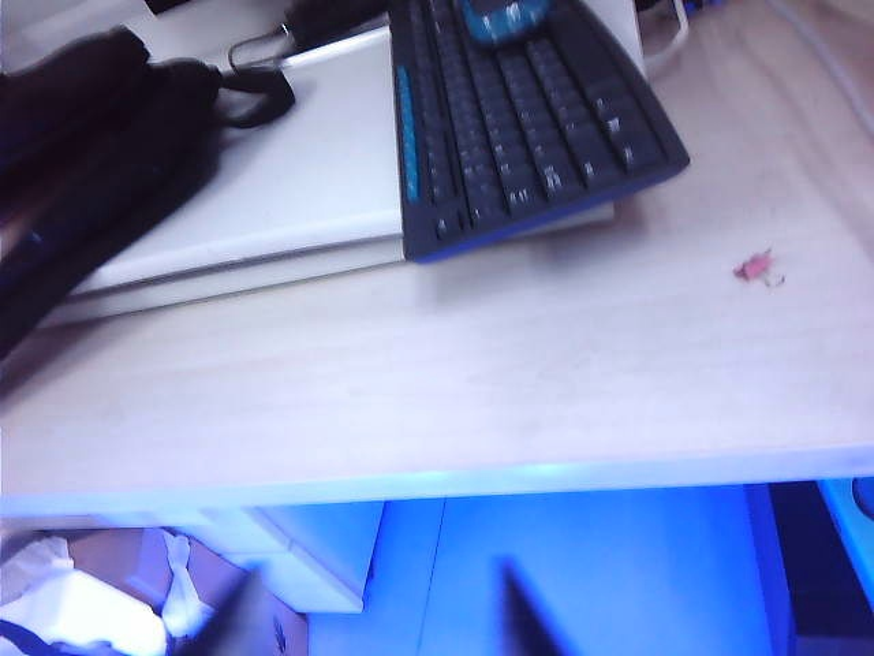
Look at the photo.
(1) To center the gripper on the small pink scrap at pixel (754, 268), go left or right?
Solution: I'd say right.
(2) From the camera, how far is the small pink scrap at pixel (754, 268) in cm?
Solution: Approximately 32.2 cm.
